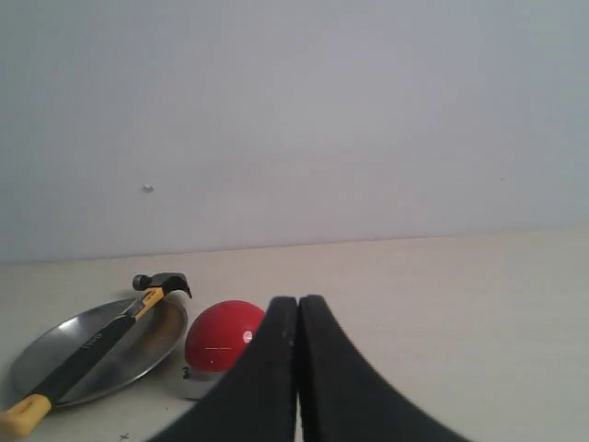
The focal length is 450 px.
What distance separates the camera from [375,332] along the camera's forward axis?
504 millimetres

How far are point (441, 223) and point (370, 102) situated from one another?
216 millimetres

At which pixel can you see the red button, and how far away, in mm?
[222, 334], 445 mm

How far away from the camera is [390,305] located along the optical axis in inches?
21.69

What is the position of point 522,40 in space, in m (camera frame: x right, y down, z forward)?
(0.291, -0.207, 0.583)

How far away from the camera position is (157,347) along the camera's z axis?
54.4 cm

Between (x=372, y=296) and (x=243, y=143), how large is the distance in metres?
0.31

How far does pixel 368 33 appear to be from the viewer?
2.021 ft

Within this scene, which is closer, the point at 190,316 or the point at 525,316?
the point at 525,316

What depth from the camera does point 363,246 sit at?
72.0cm

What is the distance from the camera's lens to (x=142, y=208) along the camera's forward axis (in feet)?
2.65

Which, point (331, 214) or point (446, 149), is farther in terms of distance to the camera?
point (331, 214)

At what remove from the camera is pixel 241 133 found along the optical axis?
0.71 meters

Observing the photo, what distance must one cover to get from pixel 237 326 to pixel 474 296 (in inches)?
11.15

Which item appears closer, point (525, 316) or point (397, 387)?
point (397, 387)

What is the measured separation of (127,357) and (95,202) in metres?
0.38

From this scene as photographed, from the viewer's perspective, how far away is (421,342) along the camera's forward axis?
477 millimetres

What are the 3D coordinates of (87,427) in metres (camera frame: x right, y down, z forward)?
(-0.197, 0.215, 0.440)
